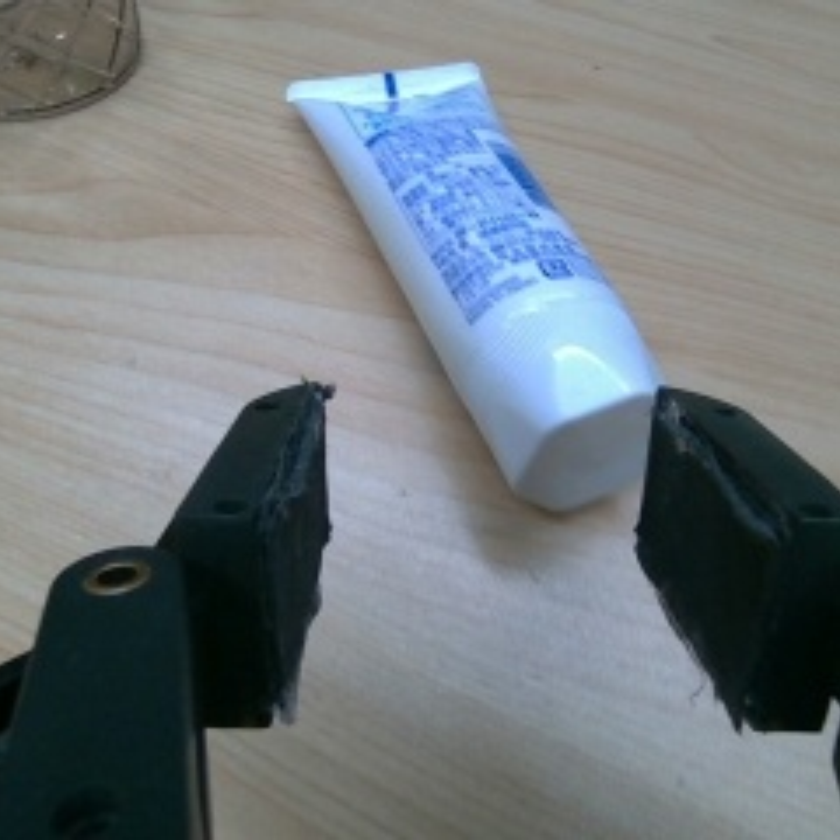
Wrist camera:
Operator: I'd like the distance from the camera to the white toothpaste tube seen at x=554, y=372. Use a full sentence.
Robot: The white toothpaste tube seen at x=554, y=372 sits 5.6 inches from the camera.
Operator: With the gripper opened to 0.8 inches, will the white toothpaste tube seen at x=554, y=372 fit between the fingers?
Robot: No.
